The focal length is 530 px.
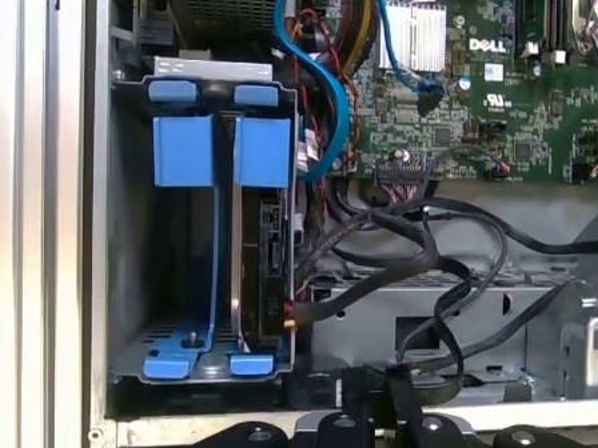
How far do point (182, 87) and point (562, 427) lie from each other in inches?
7.91

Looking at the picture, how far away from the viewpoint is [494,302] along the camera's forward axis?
0.275 m

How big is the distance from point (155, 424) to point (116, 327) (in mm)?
42

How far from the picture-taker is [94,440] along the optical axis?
0.188m

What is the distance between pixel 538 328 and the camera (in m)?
0.262

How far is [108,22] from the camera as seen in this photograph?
193 mm

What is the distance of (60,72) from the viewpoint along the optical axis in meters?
0.344

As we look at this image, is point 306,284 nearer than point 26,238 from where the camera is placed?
Yes

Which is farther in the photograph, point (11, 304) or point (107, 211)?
point (11, 304)

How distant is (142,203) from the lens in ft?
0.833

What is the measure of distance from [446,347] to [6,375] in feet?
0.890

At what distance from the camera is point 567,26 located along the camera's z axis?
350 mm

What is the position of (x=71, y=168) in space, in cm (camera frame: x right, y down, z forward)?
(-14.5, -3.5, 34.5)

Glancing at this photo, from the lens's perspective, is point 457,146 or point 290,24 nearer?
point 290,24

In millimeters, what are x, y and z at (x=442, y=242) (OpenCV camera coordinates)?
(101, 13, 366)

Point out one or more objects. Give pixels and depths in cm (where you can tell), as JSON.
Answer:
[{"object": "blue cable", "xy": [342, 115]}, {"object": "disk", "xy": [263, 160], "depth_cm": 20.5}]

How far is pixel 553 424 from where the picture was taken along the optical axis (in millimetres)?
204

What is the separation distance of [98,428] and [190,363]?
0.038 metres
